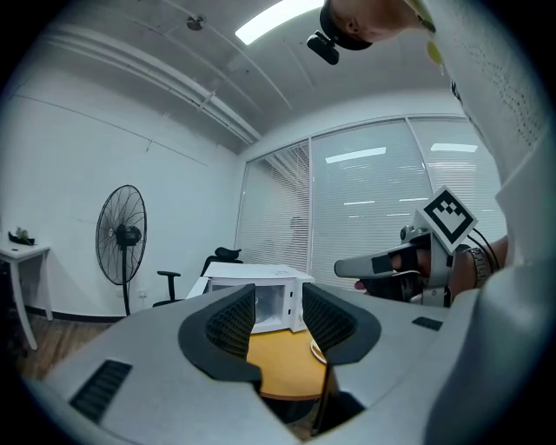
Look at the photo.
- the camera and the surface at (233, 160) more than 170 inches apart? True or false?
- False.
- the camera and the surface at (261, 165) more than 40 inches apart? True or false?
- True.
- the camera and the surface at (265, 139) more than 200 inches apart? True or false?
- False.
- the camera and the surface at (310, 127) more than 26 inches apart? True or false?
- True.
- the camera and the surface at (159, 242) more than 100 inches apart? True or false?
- False.
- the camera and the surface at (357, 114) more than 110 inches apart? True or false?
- False.
